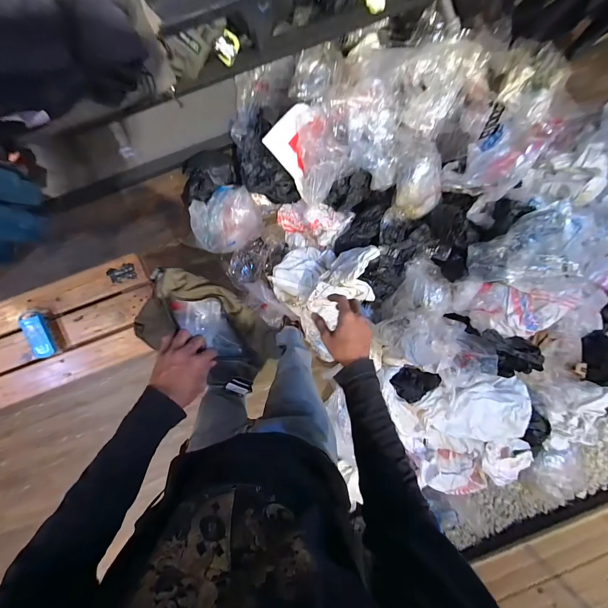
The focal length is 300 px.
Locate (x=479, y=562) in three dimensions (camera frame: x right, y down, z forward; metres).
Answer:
(0.830, 1.221, 1.413)

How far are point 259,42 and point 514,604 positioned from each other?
2.215m

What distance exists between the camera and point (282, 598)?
237 mm

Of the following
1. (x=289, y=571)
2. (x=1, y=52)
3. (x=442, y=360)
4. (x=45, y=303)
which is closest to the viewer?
(x=289, y=571)

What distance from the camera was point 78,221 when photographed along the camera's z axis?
3.765 ft

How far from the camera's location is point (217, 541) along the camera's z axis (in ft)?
1.074

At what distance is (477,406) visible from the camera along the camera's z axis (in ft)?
3.945

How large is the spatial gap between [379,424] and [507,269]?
0.900 metres

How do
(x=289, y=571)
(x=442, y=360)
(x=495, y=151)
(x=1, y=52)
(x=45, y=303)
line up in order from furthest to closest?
(x=442, y=360) → (x=495, y=151) → (x=45, y=303) → (x=1, y=52) → (x=289, y=571)

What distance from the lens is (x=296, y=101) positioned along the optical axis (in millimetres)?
987

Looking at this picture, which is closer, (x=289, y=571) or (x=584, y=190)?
(x=289, y=571)

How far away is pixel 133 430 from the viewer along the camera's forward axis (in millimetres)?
416

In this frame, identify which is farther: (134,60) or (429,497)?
(429,497)

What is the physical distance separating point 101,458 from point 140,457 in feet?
0.165

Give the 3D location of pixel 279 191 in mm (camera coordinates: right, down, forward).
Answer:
(-90, -411, 1092)

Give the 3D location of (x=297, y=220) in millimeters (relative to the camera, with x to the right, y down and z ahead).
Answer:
(-28, -350, 1250)

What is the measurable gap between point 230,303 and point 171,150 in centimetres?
87.1

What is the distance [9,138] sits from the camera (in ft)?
1.553

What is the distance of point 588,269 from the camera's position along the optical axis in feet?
4.134

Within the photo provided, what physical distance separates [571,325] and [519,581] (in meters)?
1.165

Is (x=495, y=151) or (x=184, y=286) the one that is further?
(x=495, y=151)

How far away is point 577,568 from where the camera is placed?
4.193 ft

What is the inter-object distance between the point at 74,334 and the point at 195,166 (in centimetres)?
72.5
